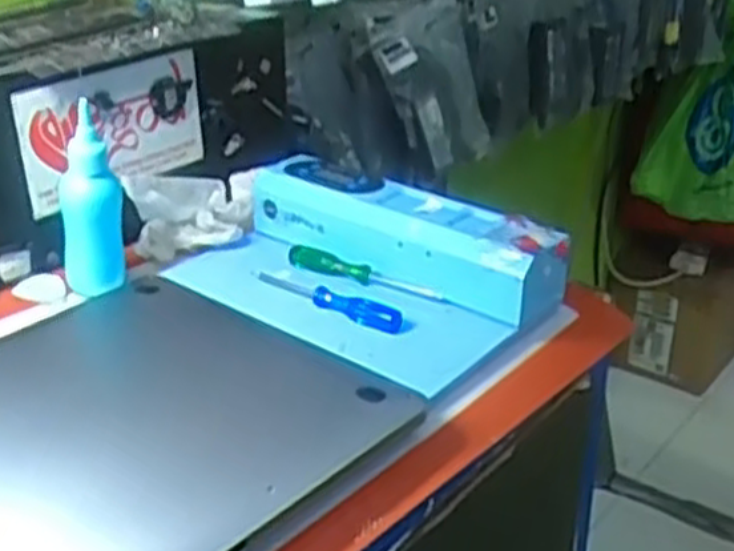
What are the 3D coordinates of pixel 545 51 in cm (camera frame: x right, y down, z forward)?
(21.1, -26.4, 118.0)

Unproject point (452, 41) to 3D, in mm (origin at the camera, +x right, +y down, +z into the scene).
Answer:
(82, -223, 958)

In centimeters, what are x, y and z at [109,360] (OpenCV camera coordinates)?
(-15.4, 5.0, 59.9)

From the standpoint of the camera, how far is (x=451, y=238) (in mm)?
580

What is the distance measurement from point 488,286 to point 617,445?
128.4 cm

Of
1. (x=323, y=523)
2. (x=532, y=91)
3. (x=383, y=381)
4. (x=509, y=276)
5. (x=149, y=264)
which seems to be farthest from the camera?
(x=532, y=91)

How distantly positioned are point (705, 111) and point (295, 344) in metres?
1.356

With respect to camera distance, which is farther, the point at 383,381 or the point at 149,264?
the point at 149,264

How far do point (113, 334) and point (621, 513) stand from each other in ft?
4.157

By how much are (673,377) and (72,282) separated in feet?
5.320

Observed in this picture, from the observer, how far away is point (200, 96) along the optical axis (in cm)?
67.7

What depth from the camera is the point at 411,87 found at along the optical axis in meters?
0.936

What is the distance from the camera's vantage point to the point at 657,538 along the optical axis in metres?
1.598

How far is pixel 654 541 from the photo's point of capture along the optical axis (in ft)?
5.215

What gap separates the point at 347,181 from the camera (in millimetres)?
649

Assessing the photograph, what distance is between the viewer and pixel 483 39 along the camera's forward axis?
1078mm

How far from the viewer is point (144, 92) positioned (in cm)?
64.7

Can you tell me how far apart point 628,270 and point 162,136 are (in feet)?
4.961

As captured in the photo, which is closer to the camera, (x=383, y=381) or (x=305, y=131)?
(x=383, y=381)

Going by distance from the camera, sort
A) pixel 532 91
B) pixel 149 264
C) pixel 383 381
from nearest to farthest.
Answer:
pixel 383 381 → pixel 149 264 → pixel 532 91

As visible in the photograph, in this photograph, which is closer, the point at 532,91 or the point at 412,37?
the point at 412,37

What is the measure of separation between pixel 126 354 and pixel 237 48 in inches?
8.93

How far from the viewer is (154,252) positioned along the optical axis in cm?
64.7
